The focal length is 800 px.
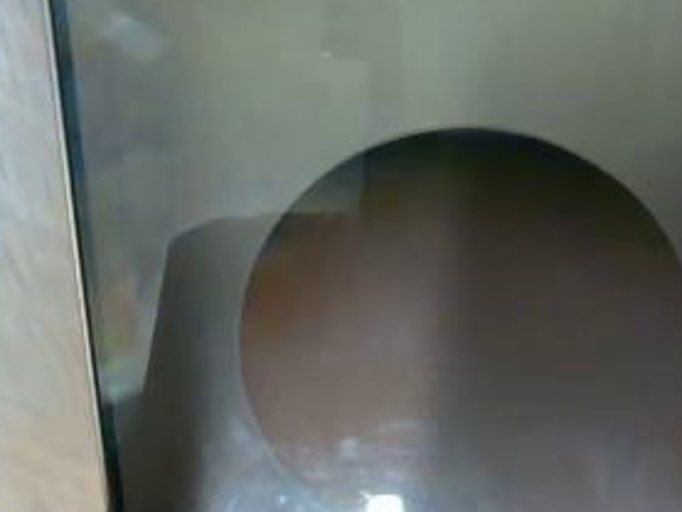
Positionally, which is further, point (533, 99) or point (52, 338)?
point (52, 338)

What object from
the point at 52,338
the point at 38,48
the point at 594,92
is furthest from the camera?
the point at 52,338

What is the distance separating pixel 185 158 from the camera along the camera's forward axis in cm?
7.5

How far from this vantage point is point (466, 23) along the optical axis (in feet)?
0.227

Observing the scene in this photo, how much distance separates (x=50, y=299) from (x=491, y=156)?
0.076m

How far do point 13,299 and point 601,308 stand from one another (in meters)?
0.084

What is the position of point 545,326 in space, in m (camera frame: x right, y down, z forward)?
(0.020, 0.007, 0.075)

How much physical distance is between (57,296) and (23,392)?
2.0 centimetres

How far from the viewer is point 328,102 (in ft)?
0.237

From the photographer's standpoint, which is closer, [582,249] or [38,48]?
[582,249]

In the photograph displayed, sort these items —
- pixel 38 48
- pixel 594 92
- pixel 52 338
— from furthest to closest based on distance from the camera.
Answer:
pixel 52 338
pixel 38 48
pixel 594 92

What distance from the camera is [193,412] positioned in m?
0.082

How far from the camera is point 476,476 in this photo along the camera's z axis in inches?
3.12

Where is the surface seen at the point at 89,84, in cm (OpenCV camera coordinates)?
(-2.2, -1.5, 7.5)

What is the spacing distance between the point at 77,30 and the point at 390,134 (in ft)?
0.094

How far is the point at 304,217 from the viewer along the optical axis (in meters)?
0.075

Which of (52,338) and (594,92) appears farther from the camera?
(52,338)

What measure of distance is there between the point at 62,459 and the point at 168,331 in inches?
2.90

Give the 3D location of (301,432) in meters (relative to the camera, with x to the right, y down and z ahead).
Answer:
(-0.004, 0.018, 0.081)

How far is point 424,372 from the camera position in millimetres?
77

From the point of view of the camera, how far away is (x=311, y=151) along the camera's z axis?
73mm

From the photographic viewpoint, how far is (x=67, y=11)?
7.4 cm
